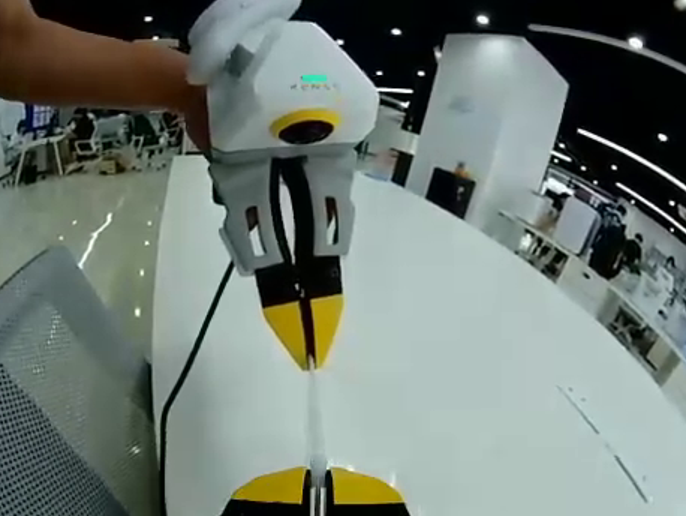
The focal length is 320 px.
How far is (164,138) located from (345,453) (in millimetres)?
5240

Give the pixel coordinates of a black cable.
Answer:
[181, 380]

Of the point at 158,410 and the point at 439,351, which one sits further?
the point at 439,351

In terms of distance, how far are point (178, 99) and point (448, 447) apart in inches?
15.22

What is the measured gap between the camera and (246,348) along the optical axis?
33.5cm

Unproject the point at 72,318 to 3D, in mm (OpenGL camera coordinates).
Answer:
(-235, -41, -199)

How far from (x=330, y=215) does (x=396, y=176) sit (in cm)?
361.7

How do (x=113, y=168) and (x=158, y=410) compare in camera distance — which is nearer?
(x=158, y=410)

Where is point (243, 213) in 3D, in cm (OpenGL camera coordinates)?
(-5.5, 2.6, -17.0)

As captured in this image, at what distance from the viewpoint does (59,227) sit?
214.0cm

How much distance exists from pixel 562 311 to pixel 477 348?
1.747 ft

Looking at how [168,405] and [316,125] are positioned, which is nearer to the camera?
[316,125]

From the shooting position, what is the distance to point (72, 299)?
203mm

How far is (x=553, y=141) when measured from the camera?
2515mm

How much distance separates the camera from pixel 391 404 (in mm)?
314

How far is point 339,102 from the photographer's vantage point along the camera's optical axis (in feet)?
0.372

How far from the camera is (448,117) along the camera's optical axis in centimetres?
274.7

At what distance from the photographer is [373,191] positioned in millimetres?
1420
